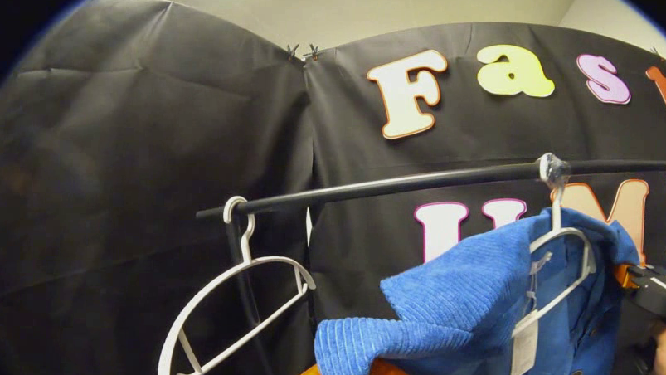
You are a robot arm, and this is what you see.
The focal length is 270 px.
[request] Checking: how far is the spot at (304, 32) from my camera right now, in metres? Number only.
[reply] 1.030
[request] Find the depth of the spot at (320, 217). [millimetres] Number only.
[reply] 864
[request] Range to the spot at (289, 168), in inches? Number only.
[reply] 30.6
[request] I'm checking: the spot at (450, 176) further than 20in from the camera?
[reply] nope
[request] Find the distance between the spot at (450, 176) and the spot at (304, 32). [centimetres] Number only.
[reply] 115.6
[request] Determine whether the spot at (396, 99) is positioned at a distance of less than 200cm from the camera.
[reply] yep
